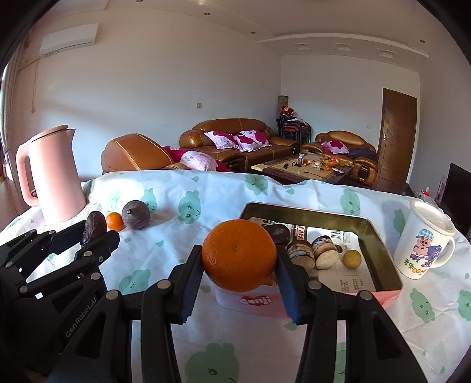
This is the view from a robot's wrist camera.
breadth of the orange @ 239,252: 1.7 inches
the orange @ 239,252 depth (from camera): 3.8 inches
